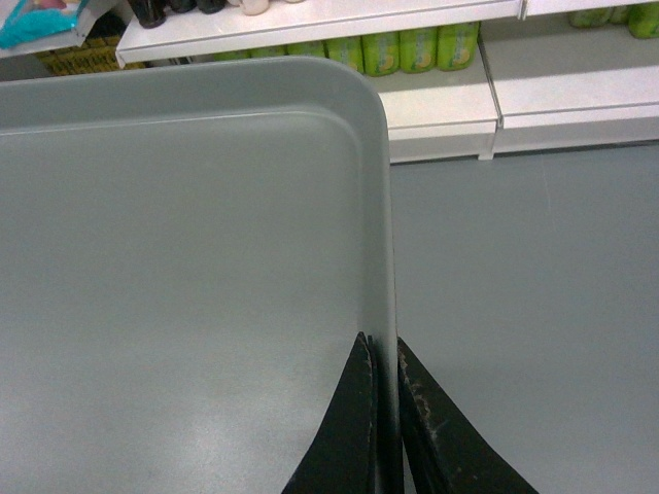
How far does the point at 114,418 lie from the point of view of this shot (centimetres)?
Looks like 10.2 cm.
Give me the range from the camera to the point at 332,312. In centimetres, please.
The depth is 11.0 cm.
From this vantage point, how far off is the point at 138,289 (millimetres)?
Looks like 121 mm.
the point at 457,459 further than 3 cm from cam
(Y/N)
Y
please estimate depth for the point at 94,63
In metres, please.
Maybe 1.279 m.
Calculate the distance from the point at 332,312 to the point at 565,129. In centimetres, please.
Just about 113.2 cm.
